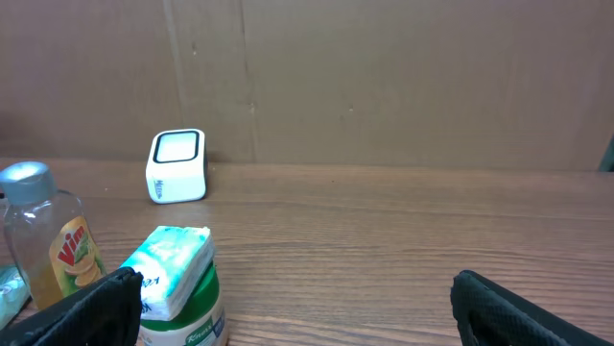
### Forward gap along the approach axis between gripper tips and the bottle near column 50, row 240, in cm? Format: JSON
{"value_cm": 13.3}

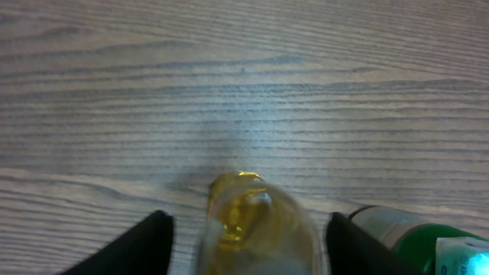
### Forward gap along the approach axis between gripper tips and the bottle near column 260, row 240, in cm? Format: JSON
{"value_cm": 6.4}

